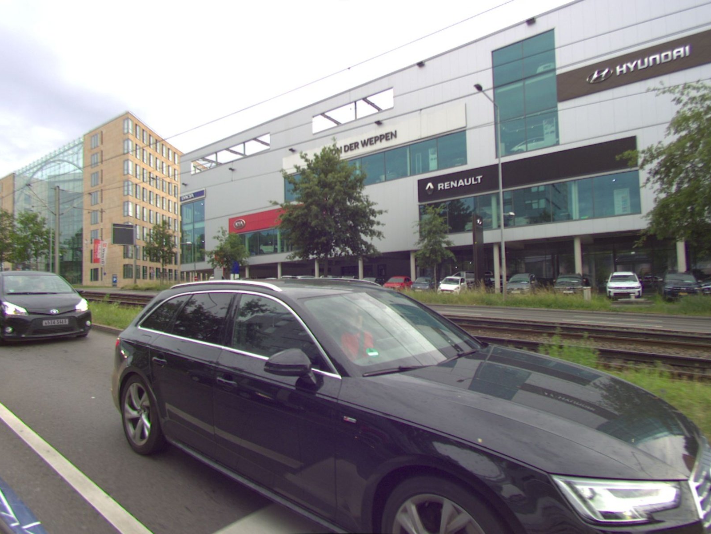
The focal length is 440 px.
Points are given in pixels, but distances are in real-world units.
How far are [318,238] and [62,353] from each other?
28.3 metres

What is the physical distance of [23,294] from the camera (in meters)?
9.27

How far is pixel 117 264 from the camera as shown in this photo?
245 feet

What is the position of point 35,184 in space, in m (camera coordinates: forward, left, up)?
(27.95, 20.48, 5.11)

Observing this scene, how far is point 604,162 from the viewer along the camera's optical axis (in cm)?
3107

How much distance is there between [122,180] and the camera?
244 ft

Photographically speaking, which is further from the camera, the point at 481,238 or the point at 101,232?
the point at 101,232

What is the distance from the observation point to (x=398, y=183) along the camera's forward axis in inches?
1637

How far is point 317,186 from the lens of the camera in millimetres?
33097

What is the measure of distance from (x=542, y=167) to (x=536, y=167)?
449 mm

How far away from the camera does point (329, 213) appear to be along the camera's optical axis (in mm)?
37519

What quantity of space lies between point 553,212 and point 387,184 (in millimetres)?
15266

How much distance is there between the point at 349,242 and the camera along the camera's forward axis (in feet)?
111

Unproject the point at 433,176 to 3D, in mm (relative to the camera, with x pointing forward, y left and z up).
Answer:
(39336, -6896, 7795)

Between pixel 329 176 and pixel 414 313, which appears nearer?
pixel 414 313

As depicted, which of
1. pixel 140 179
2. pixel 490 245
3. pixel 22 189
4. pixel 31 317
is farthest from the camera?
pixel 140 179

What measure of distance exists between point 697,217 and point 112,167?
270ft

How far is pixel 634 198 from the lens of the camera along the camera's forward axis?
99.0 ft

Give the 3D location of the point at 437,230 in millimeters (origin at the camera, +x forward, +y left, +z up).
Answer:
(28040, -5137, 2211)

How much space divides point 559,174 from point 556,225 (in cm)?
363

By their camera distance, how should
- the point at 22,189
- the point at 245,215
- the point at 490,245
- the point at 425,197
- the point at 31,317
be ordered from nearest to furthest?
the point at 31,317
the point at 22,189
the point at 425,197
the point at 490,245
the point at 245,215

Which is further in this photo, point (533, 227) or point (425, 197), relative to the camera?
point (425, 197)

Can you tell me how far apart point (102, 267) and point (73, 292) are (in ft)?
230
